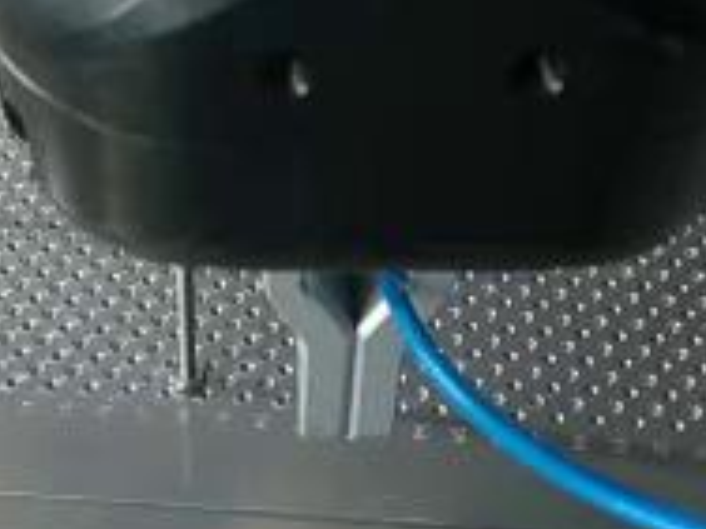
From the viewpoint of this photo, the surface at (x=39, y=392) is 22.6 inches away.
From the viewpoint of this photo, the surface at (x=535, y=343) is 24.8 inches away.
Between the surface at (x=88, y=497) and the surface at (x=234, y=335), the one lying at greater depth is the surface at (x=234, y=335).
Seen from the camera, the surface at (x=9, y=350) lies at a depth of 23.3 inches.
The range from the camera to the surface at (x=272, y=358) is 23.8 inches.
